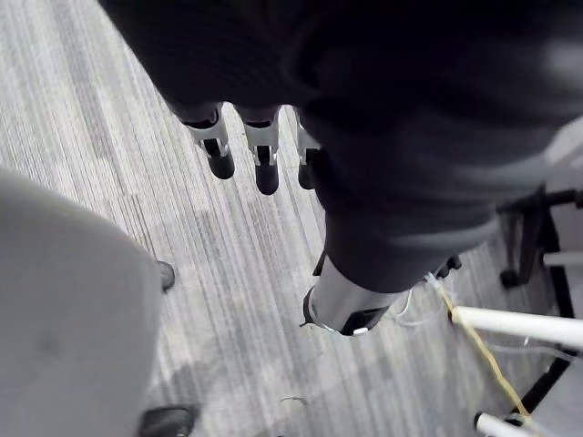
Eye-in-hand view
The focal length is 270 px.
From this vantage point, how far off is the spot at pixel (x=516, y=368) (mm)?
Approximately 1072 millimeters

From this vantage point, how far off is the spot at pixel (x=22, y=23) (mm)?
Approximately 482 millimeters

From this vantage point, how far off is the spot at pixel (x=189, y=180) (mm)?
Approximately 600 millimeters

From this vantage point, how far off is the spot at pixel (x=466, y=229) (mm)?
Approximately 76 millimeters

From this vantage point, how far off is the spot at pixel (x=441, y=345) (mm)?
Approximately 910 millimeters

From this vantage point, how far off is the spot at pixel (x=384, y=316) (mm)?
Approximately 819 millimeters

